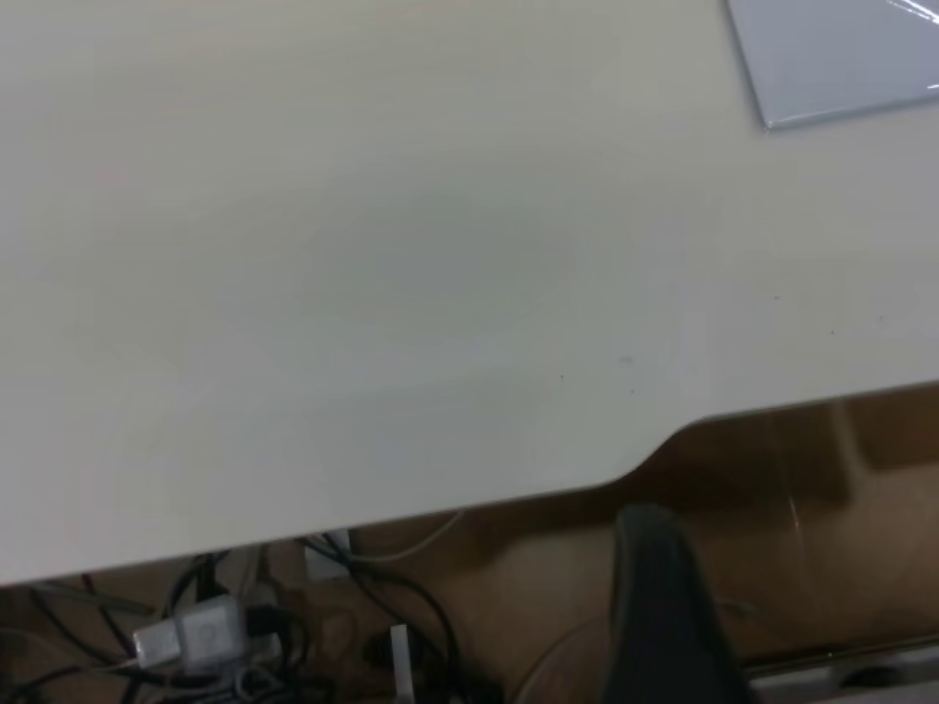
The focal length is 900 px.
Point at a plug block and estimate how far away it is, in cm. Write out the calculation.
Pixel: (207, 632)
Opposite edges: (203, 601), (217, 661)
Span in pixels = √((217 − 203)² + (661 − 601)²) = 62 px
Actual span ≈ 7.5 cm
Distance = focal length × actual span ÷ span in pixels = 900 × 7.5 ÷ 62 = 108.9 cm
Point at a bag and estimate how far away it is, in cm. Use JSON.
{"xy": [837, 60], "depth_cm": 49.4}
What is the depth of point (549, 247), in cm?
47.0
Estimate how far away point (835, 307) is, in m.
0.459
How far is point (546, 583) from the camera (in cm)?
121.0
